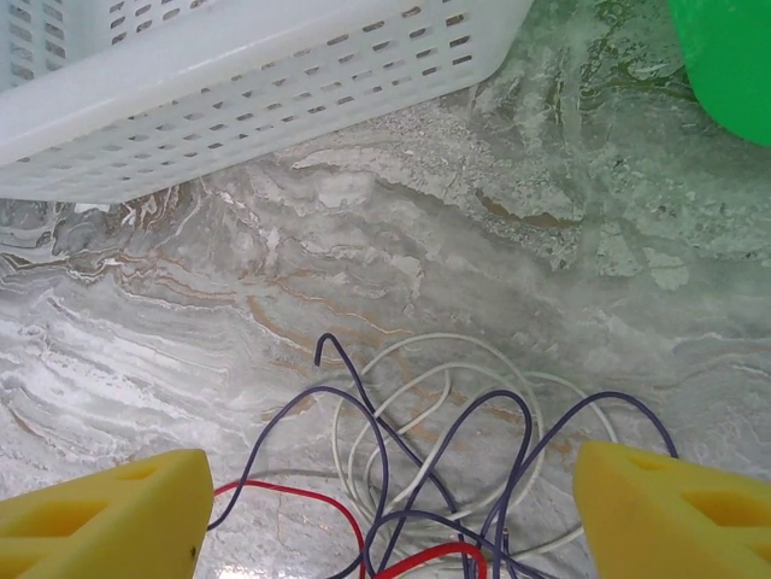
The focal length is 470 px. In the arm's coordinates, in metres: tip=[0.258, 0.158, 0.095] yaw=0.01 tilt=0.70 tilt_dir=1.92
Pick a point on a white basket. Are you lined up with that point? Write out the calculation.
White basket: pixel (166, 91)
Where the gripper would land, going straight down: (453, 432)
Error right in the picture: about -0.039 m
Error up in the picture: about 0.076 m
Picture right, in the arm's axes = (cos(yaw), sin(yaw)) = (cos(0.01), sin(0.01)) = (1.000, 0.010)
Picture up, in the arm's axes = (-sin(yaw), cos(yaw)) = (-0.010, 1.000)
Move = error right * picture right + error up * picture up = -0.039 * (1.000, 0.010) + 0.076 * (-0.010, 1.000) = (-0.040, 0.076) m
Target = tip + move = (0.258, 0.158) + (-0.040, 0.076) = (0.218, 0.234) m
Length of the move = sqrt((-0.040)^2 + 0.076^2) = 0.086 m
Lined up (within 0.02 m)? 0.086 >= 0.02, so no
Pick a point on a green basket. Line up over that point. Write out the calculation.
Green basket: pixel (727, 21)
Where the gripper would land, going straight down: (453, 432)
Error right in the picture: about 0.084 m
Error up in the picture: about 0.106 m
Picture right, in the arm's axes = (cos(yaw), sin(yaw)) = (cos(0.01), sin(0.01)) = (1.000, 0.010)
Picture up, in the arm's axes = (-sin(yaw), cos(yaw)) = (-0.010, 1.000)
Move = error right * picture right + error up * picture up = 0.084 * (1.000, 0.010) + 0.106 * (-0.010, 1.000) = (0.083, 0.107) m
Target = tip + move = (0.258, 0.158) + (0.083, 0.107) = (0.341, 0.265) m
Length of the move = sqrt(0.083^2 + 0.107^2) = 0.135 m
Lined up before moving (within 0.02 m)? 0.135 >= 0.02, so no
